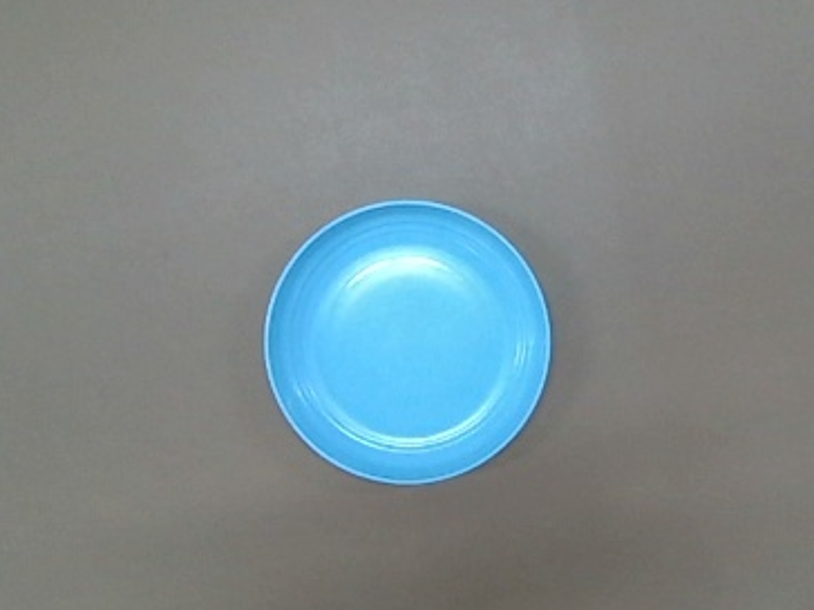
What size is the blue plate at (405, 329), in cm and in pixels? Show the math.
True size: about 19.7 cm
Edge pixels: (264, 342), (549, 342)
Apparent size = 549 - 264 = 285 px
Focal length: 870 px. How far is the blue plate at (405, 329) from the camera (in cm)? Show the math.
Distance from the camera = focal length * true size / apparent size = 870 * 19.7 / 285 = 60.1 cm
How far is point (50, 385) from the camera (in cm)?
61.9
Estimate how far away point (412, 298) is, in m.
0.616
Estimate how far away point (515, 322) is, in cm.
61.6
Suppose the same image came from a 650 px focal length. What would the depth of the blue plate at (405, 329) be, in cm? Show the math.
Distance from the camera = focal length * true size / apparent size = 650 * 19.7 / 285 = 44.9 cm
